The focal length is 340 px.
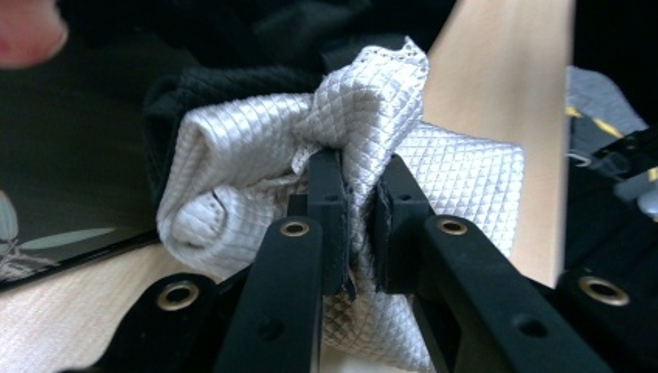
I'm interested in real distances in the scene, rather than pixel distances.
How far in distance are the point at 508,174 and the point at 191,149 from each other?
9.3 cm

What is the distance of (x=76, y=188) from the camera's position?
0.11 meters

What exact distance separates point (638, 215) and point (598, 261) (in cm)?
6.5

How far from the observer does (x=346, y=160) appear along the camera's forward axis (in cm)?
9.7

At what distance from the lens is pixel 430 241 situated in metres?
0.07

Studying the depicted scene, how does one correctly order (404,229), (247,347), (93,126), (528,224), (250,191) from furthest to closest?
(528,224) > (93,126) > (250,191) > (404,229) > (247,347)

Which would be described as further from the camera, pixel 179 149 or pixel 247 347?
pixel 179 149

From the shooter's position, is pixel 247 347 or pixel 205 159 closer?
pixel 247 347

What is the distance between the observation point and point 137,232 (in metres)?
0.11

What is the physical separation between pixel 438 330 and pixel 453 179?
0.05 m

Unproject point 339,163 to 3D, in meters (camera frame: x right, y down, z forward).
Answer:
(0.003, -0.006, 0.099)

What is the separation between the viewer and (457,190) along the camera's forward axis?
101 millimetres

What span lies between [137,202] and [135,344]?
0.08 meters

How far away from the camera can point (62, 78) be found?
0.13 metres

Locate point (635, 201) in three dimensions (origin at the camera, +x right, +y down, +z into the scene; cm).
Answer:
(23.5, 1.2, 25.5)

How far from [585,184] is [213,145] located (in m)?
0.28

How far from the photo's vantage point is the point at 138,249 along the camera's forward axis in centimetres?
11.0

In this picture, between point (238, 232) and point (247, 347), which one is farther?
point (238, 232)

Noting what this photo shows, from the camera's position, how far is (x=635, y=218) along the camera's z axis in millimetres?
246

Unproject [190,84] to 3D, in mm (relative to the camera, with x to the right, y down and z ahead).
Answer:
(-41, -30, 100)

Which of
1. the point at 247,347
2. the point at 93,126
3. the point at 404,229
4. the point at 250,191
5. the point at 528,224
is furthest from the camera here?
the point at 528,224

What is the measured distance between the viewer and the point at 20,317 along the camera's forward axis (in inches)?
3.75

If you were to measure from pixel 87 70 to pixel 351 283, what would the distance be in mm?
133
